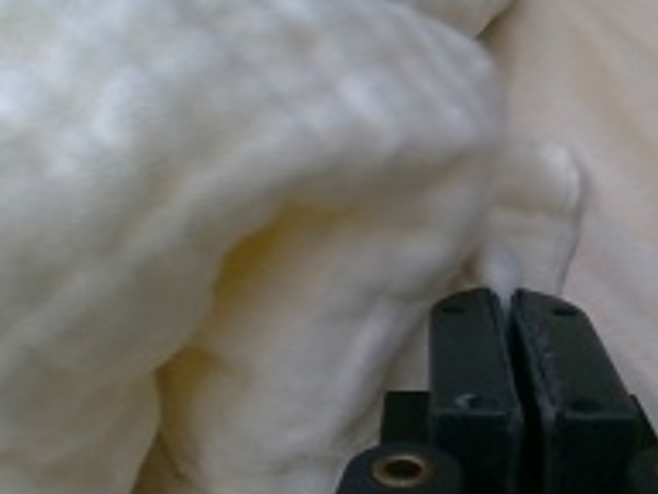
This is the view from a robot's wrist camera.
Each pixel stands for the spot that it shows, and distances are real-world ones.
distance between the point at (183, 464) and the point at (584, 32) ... 12.4 cm
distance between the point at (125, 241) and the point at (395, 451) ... 3.4 cm
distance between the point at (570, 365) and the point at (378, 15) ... 4.8 cm
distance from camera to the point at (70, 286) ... 7.7 cm
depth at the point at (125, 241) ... 7.7 cm
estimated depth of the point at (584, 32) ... 16.4 cm
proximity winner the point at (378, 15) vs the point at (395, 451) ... the point at (395, 451)
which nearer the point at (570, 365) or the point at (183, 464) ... the point at (570, 365)
